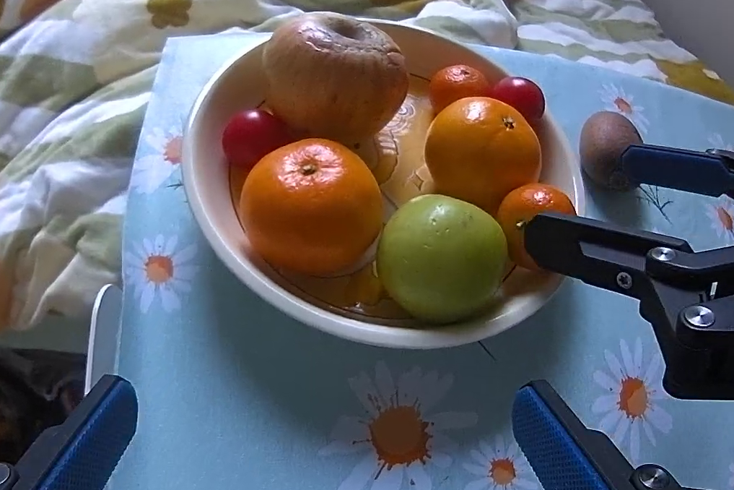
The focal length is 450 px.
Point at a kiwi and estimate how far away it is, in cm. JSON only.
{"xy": [608, 131], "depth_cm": 22.7}
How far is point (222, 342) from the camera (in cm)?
18.4
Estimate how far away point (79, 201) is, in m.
0.389
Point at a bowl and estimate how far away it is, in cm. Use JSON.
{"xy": [207, 177], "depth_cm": 19.1}
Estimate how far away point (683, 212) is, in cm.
24.7
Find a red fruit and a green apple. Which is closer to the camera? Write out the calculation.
Red fruit: pixel (251, 135), depth: about 19.9 cm
Green apple: pixel (439, 249), depth: about 15.3 cm
Compare the depths: 15.3 < 19.9
Answer: green apple
